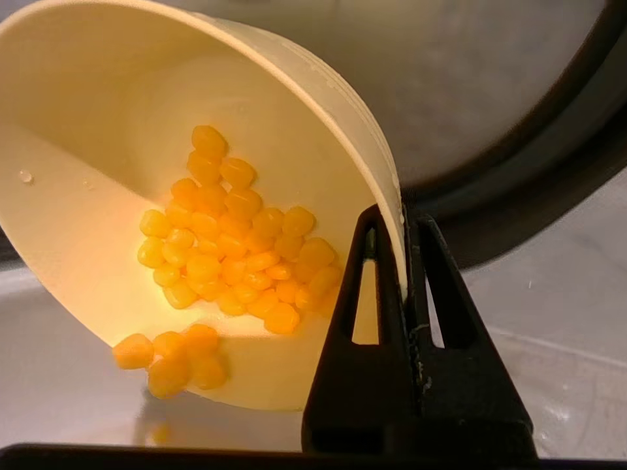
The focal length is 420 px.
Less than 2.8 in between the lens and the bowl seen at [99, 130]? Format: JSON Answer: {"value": false}
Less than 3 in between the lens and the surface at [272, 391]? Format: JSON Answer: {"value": false}
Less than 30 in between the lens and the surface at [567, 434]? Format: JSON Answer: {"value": true}
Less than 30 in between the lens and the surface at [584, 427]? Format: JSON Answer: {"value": true}
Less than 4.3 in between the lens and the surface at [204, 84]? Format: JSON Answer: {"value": false}
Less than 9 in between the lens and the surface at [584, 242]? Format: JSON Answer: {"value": false}
